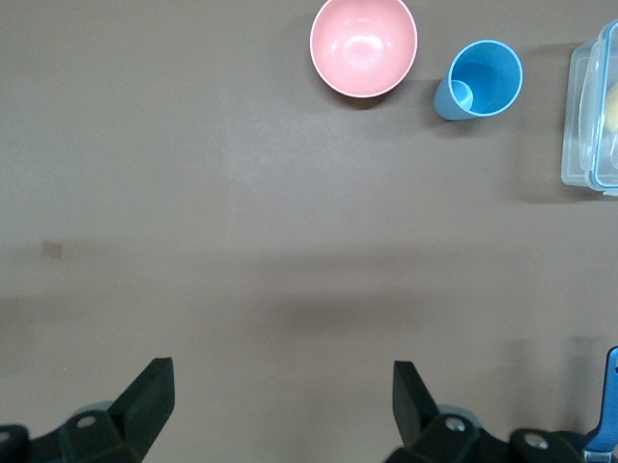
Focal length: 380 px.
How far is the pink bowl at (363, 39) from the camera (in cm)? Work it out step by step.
Real size ≈ 13.6 cm
Edge pixels: (310, 48), (416, 48)
Apparent size = 416 - 310 = 106 px
Distance = focal length · real size / apparent size = 380 · 13.6 / 106 = 48.8 cm
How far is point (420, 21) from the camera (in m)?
0.513
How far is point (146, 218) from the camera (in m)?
0.558
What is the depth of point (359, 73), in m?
0.509
